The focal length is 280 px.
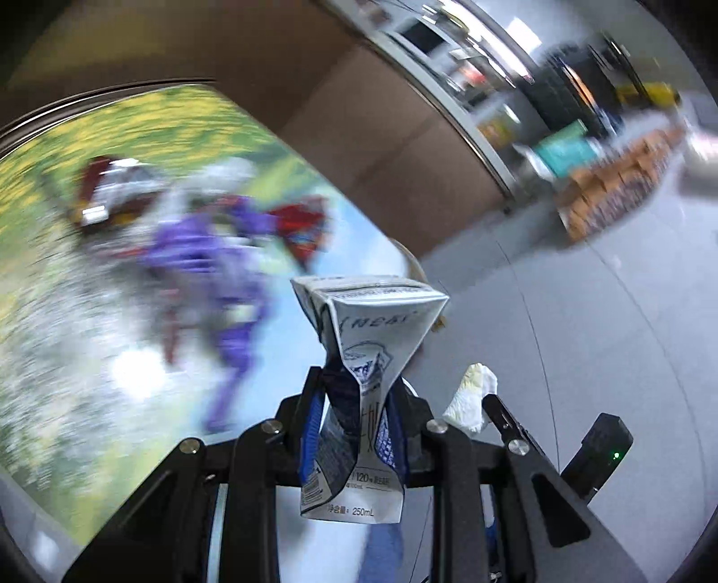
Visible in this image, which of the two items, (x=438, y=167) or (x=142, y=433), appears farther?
(x=438, y=167)

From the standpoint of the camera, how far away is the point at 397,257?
53.6cm

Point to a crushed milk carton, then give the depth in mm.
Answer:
(366, 359), 92 mm

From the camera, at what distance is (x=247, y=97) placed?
0.64m

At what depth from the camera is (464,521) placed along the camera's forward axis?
41mm

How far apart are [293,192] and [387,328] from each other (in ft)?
1.23

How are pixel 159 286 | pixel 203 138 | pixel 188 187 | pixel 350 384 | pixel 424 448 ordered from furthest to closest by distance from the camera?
pixel 203 138 > pixel 188 187 > pixel 159 286 > pixel 350 384 > pixel 424 448

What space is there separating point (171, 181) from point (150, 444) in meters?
0.27

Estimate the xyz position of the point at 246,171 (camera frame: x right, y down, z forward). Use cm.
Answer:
(-12.2, -14.7, 26.8)

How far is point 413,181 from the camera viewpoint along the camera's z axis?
1.08m

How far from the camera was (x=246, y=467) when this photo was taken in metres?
0.06

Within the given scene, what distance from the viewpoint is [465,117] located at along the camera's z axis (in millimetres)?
840

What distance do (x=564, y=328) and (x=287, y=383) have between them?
0.68m

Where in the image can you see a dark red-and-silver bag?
[109, 193]

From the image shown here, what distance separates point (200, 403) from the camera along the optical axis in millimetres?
181

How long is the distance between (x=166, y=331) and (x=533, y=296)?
90.4 centimetres

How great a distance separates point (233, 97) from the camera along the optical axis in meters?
0.59

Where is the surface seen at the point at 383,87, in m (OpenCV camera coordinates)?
(0.115, -0.862, 0.859)

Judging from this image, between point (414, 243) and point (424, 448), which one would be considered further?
point (414, 243)
